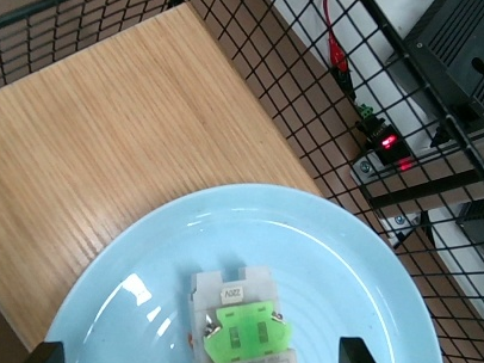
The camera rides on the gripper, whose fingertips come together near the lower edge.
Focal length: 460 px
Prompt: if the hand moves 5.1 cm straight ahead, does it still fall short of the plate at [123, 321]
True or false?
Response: false

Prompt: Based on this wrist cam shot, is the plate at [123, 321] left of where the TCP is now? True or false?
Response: true

